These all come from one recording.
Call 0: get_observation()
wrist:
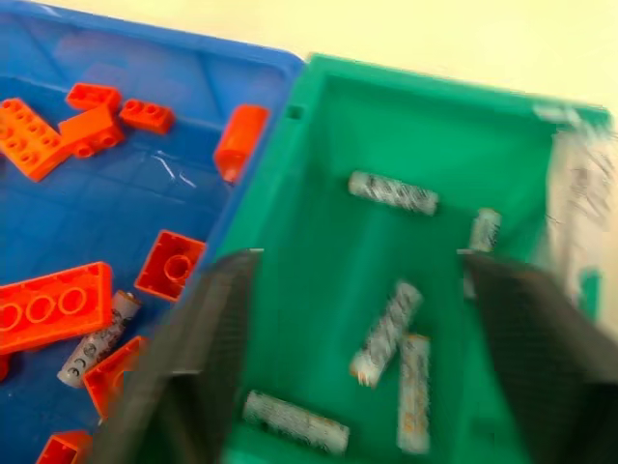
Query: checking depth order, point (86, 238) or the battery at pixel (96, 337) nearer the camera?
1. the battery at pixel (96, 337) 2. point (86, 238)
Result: 1. the battery at pixel (96, 337)
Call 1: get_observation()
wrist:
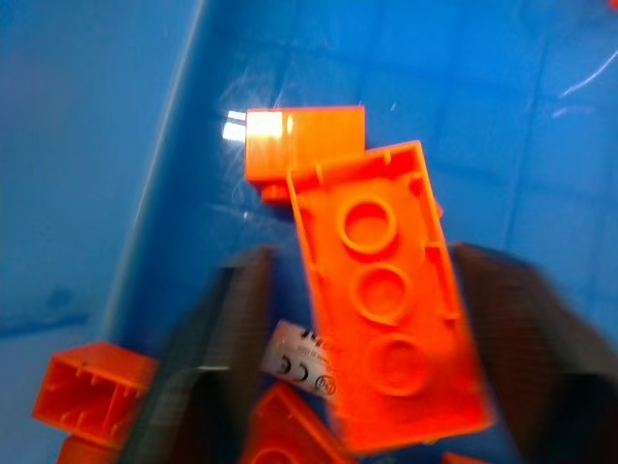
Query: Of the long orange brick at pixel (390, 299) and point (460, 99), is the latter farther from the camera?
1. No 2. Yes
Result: 2. Yes
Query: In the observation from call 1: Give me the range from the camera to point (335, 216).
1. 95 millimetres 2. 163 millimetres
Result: 1. 95 millimetres
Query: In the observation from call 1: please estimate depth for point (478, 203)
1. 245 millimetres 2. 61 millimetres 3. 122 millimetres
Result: 3. 122 millimetres
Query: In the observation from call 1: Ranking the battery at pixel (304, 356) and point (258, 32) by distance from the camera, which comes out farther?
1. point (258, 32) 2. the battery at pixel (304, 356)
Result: 1. point (258, 32)
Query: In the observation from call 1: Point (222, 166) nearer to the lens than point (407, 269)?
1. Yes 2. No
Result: 2. No
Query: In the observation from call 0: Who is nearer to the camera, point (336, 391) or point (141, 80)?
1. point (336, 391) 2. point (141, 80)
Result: 1. point (336, 391)
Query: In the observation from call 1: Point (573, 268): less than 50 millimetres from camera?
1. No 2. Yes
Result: 1. No
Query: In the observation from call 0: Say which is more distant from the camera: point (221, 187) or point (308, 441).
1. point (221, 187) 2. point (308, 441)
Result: 1. point (221, 187)
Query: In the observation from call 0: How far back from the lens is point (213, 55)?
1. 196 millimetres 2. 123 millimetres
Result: 1. 196 millimetres
